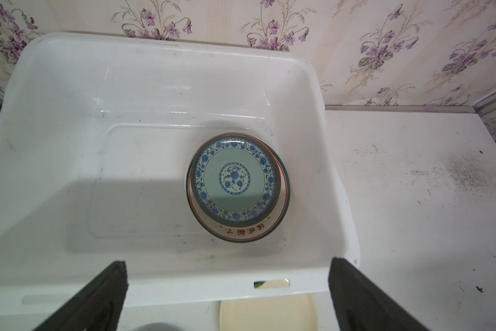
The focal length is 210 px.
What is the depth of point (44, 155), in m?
0.30
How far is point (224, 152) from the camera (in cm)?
37.4
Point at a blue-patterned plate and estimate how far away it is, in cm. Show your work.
Pixel: (235, 181)
Edge pixels: (231, 134), (240, 226)
Size in pixels = √((240 − 231)² + (226 − 134)²) = 92 px
Physical size ≈ 14.8 cm
Depth = focal length × physical size ÷ size in pixels = 210 × 14.8 ÷ 92 = 33.8 cm
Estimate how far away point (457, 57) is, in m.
0.46
